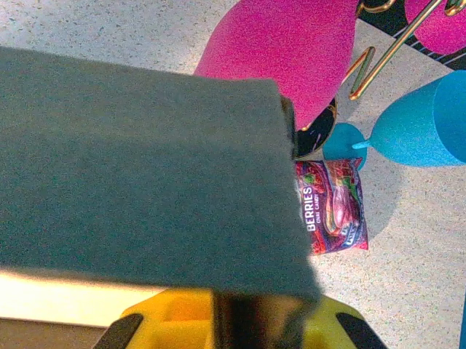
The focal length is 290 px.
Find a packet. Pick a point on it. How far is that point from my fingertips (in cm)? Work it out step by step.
Where the fingertips would meet: at (238, 283), depth ≈ 9.3 cm
Packet: at (329, 185), depth ≈ 35.0 cm
Forward = object depth - fingertip depth = 35.0 - 9.3 = 25.7 cm
Right of the fingertips ≈ 11.6 cm
Down from the fingertips ≈ -2.5 cm
Straight-line distance = √(forward² + right² + down²) = √(25.7² + 11.6² + (-2.5)²) = 28.3 cm
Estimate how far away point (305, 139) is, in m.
0.36
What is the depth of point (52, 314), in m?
0.28
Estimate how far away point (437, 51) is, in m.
0.28
